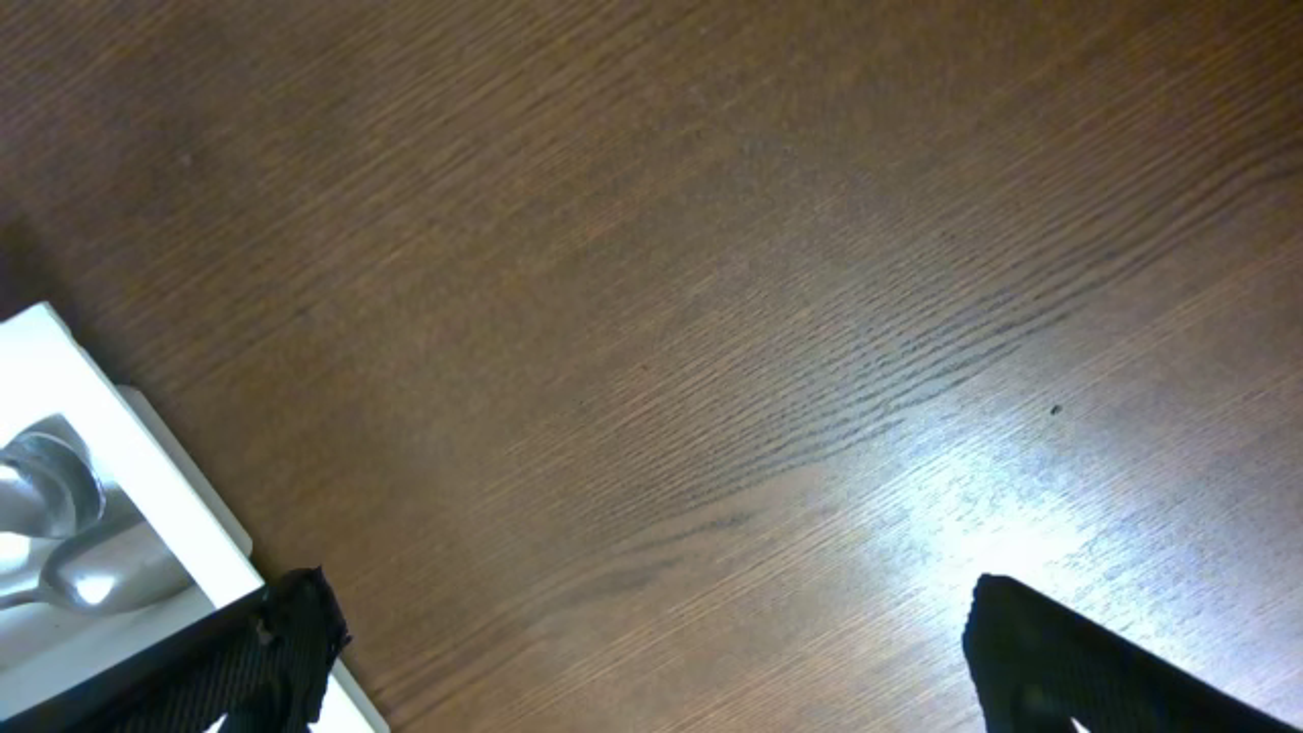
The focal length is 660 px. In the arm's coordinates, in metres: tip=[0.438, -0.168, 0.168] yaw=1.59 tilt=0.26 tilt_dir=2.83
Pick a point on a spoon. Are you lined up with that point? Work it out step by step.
Spoon: pixel (110, 571)
Spot straight below the gripper: (610, 374)
Offset right in the image ≈ -0.190 m
Offset up in the image ≈ -0.071 m
Image right, in the arm's axes = (cos(yaw), sin(yaw)) = (cos(1.59), sin(1.59)) = (-0.019, 1.000)
Image up, in the arm's axes = (-sin(yaw), cos(yaw)) = (-1.000, -0.019)
Move = offset right × image right + offset up × image up = -0.190 × (-0.019, 1.000) + (-0.071) × (-1.000, -0.019) = (0.075, -0.189) m
Goal = tip + move = (0.438, -0.168) + (0.075, -0.189) = (0.513, -0.357) m
Distance to move = √(0.075² + (-0.189)²) = 0.203 m
Lined up (within 0.02 m)? 0.203 ≥ 0.02, so no
